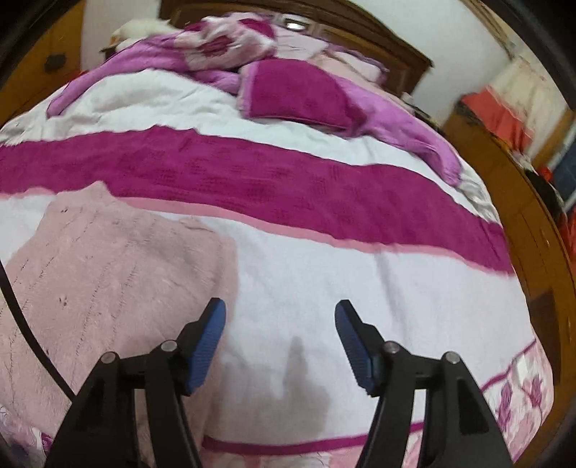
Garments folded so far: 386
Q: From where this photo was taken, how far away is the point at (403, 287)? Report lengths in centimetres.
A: Its depth is about 21.7 centimeters.
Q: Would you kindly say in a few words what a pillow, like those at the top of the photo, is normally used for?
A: Resting one's head
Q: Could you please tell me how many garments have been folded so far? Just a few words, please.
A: 386 garments
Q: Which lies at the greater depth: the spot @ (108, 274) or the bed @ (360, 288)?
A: The bed is further away.
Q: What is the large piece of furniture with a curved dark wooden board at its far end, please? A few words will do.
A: A bed
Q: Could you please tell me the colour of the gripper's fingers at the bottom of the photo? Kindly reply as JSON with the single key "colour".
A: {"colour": "black"}
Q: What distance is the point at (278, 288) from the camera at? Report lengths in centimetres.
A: Approximately 19.7 centimeters.
